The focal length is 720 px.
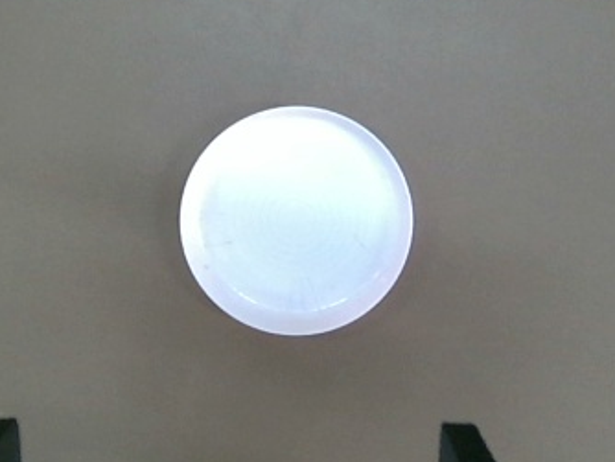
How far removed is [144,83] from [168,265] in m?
0.15

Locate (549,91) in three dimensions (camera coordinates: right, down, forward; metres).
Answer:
(0.193, -0.112, 0.569)

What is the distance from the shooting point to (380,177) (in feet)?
1.86

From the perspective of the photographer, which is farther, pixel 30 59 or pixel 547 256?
pixel 547 256

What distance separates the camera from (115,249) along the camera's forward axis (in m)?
0.59

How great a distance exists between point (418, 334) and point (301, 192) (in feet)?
0.51

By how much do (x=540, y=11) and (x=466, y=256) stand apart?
0.671 ft

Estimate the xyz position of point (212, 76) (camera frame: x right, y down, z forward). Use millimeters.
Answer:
(-76, -124, 563)

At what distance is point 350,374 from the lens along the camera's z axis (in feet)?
2.01

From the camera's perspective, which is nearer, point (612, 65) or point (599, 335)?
point (612, 65)

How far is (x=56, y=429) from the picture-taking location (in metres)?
0.62

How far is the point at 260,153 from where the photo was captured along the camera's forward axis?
22.22 inches

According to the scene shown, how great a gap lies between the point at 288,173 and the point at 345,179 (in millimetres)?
46

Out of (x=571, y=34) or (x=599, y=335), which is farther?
(x=599, y=335)

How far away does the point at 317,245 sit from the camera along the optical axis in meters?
0.58

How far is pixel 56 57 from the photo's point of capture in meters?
0.56

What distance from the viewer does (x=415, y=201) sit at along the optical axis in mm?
584
